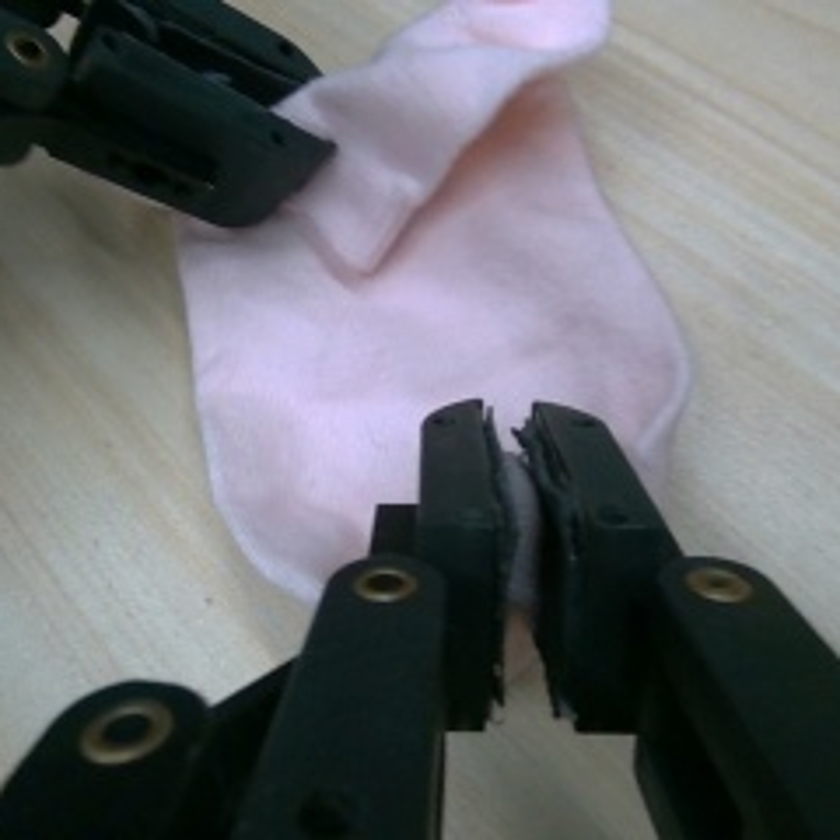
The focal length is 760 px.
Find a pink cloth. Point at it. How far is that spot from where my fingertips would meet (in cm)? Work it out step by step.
Where the fingertips would meet: pixel (499, 478), depth ≈ 11.2 cm
Pink cloth: pixel (442, 285), depth ≈ 12.2 cm
Ahead = object depth - fingertip depth = 12.2 - 11.2 = 1.0 cm
Right of the fingertips ≈ -0.8 cm
Down from the fingertips ≈ -3.0 cm
Distance = √(ahead² + right² + down²) = √(1.0² + (-0.8)² + (-3.0)²) = 3.3 cm
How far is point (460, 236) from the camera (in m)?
0.125
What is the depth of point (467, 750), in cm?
10.6
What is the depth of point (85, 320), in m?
0.143
